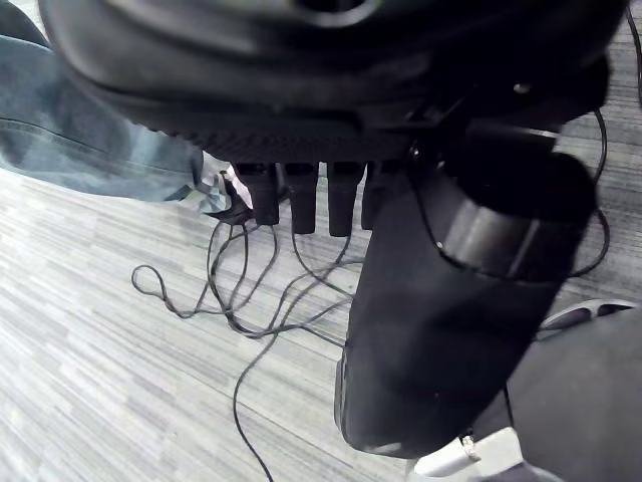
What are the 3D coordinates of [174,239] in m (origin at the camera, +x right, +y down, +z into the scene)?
(-0.465, -0.040, 0.862)

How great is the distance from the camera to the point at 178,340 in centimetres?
83.2

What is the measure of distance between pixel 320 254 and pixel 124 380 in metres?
0.724

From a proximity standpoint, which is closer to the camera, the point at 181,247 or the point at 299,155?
the point at 299,155

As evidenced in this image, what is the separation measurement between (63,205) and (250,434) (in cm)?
100.7

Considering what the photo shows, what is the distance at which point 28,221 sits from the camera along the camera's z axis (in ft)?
3.671

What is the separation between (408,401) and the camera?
0.079 meters

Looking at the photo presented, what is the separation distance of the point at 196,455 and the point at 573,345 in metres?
0.903

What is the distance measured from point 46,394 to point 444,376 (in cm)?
146.6

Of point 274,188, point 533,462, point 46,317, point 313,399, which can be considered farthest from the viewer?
point 46,317

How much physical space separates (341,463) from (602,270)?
616 mm

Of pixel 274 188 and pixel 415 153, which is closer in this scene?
pixel 415 153

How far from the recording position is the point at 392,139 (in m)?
0.063

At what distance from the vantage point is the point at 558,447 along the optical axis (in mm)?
177

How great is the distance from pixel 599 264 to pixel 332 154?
0.616 meters

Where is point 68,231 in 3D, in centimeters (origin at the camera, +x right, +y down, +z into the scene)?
(-91.9, -7.5, 103.2)

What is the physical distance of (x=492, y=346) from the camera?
6.0 cm

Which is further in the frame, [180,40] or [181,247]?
[181,247]

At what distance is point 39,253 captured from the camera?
1.081 metres

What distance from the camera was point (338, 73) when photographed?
0.148 ft

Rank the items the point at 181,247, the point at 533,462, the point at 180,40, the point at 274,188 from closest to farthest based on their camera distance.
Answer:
the point at 180,40, the point at 274,188, the point at 533,462, the point at 181,247

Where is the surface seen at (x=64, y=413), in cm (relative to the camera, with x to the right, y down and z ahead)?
(-89.7, 52.3, 98.5)

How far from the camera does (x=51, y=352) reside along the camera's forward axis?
3.353ft
